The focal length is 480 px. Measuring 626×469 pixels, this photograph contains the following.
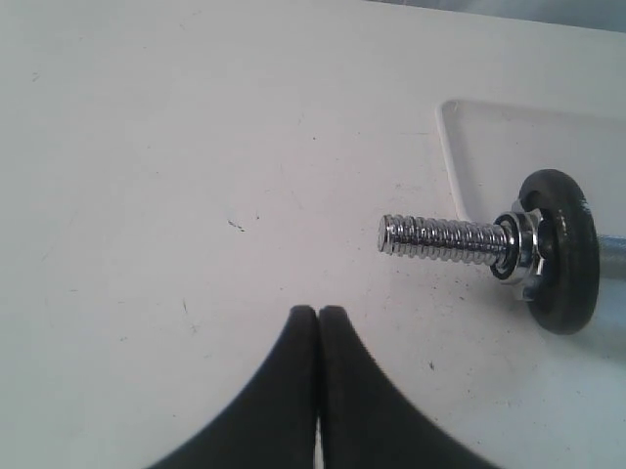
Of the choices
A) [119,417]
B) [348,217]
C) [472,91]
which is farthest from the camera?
[472,91]

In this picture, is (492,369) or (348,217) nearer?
(492,369)

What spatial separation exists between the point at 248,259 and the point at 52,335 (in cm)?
10.5

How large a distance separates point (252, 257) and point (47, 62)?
0.968 ft

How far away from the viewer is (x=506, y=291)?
287 millimetres

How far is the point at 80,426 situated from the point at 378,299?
0.16m

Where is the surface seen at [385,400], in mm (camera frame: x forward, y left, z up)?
(75, -12, -29)

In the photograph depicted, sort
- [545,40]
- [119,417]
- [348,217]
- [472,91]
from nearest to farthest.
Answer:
1. [119,417]
2. [348,217]
3. [472,91]
4. [545,40]

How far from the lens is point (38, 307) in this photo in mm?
246

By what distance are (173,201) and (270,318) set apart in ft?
0.36

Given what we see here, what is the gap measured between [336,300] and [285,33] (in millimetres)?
374

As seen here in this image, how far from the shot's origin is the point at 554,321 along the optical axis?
0.782 feet

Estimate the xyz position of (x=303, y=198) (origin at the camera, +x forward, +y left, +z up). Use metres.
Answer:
(0.329, 0.005, 0.010)

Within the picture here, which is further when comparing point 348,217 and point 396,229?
point 348,217

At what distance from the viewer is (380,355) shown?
245mm

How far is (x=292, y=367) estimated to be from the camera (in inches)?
3.33

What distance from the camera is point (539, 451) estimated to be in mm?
218

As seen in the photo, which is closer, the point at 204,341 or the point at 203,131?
the point at 204,341

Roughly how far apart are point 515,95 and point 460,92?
0.194 feet

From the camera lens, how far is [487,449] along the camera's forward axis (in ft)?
0.71

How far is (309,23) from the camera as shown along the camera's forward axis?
573 millimetres

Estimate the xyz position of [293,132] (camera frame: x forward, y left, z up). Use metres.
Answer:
(0.390, 0.014, 0.065)

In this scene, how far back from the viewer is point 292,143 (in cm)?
37.8
